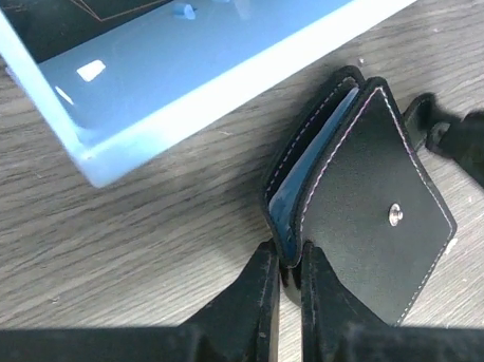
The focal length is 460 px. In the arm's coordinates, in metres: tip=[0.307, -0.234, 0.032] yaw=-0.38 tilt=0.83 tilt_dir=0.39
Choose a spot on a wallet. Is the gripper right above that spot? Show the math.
Wallet: at (352, 199)
Going straight down, the gripper lands at: (253, 233)
Offset right in the image ≈ 0.025 m
Offset up in the image ≈ 0.014 m
Image right, in the arm's axes = (cos(yaw), sin(yaw)) = (cos(-0.38), sin(-0.38)) = (0.929, -0.371)
Image up, in the arm's axes = (-sin(yaw), cos(yaw)) = (0.371, 0.929)
Move = offset right · image right + offset up · image up = 0.025 · (0.929, -0.371) + 0.014 · (0.371, 0.929) = (0.028, 0.004) m
New position = tip + move = (0.307, -0.234) + (0.028, 0.004) = (0.335, -0.230) m
Distance to move = √(0.028² + 0.004²) = 0.028 m
Lined up (within 0.02 m)? 0.028 ≥ 0.02, so no
